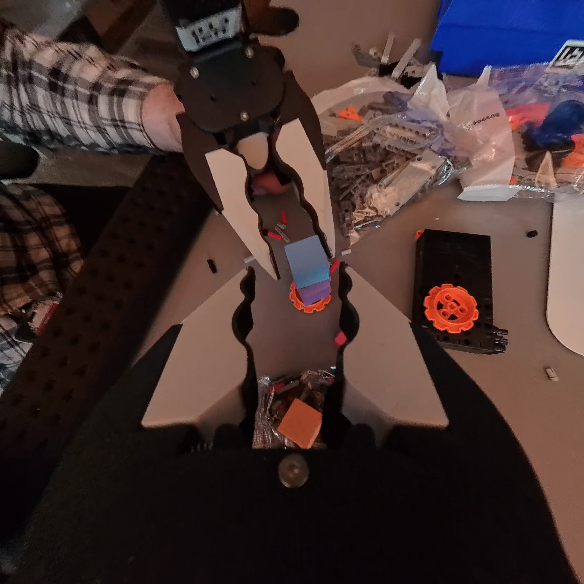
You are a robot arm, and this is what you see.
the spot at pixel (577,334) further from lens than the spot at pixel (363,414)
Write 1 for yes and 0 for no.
1
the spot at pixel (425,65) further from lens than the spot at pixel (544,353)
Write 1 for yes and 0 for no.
1
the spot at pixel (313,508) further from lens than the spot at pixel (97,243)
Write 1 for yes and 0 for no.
0
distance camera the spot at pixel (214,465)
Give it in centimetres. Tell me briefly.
It's 5.0cm away.
